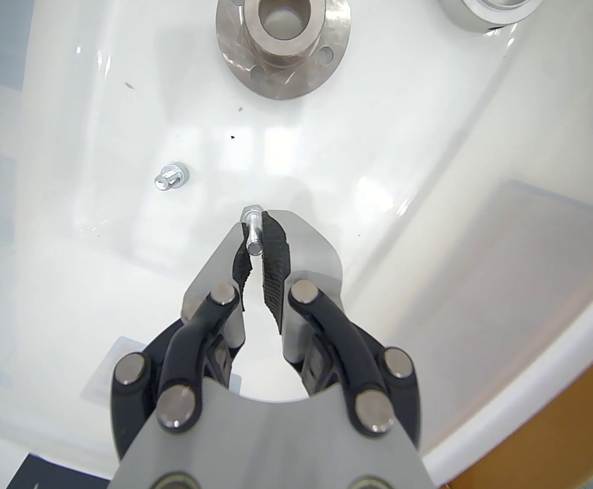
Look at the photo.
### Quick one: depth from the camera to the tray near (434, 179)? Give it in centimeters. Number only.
14.6

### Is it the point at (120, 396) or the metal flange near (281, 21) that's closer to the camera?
point at (120, 396)

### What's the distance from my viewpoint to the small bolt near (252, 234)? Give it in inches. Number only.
4.8

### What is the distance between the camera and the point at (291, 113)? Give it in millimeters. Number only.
124

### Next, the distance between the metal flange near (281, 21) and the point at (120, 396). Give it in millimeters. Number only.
144

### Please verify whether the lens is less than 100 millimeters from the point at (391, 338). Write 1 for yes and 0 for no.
0

